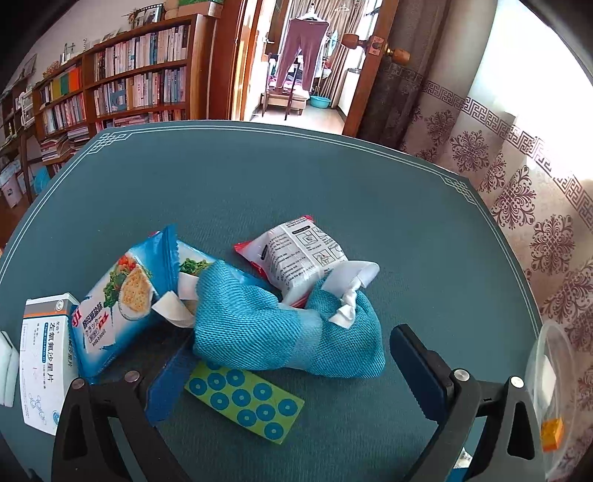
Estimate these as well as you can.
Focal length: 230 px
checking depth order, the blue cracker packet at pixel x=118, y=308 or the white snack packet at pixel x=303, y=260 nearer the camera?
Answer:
Closer: the blue cracker packet
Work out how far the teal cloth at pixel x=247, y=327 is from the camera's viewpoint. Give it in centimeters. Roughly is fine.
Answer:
That's 9 centimeters.
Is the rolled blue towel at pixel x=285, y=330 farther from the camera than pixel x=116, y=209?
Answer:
No
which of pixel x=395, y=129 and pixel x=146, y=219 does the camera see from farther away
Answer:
Pixel x=395, y=129 lies farther out.
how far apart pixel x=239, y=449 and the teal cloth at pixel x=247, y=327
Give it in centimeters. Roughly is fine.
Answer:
My estimate is 8 centimeters.
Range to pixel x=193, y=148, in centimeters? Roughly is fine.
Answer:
Roughly 25 centimeters.
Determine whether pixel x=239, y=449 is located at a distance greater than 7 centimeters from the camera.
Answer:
Yes
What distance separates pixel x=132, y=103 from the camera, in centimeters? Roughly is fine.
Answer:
Close to 81 centimeters.
